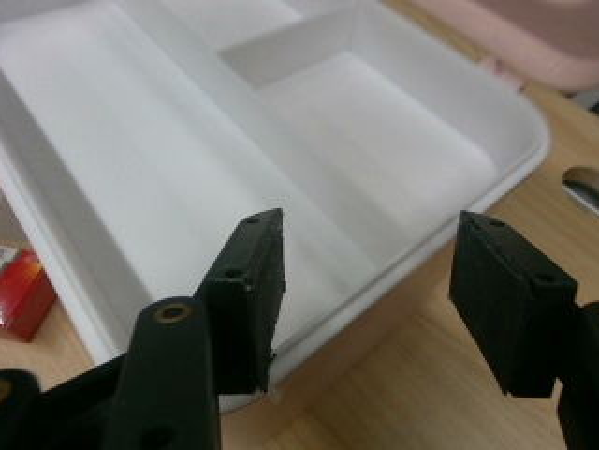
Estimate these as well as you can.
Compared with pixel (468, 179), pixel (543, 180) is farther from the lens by 5.5 in.
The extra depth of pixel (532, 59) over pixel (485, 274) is 2.5 in.
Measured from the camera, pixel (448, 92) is 6.6 in away.
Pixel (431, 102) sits 6.9 in from the camera.
